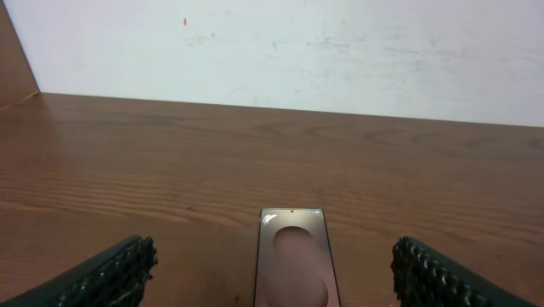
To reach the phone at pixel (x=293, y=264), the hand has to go right.
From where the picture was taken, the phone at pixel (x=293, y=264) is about 27.7 centimeters away.
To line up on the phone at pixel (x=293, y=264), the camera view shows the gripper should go down.
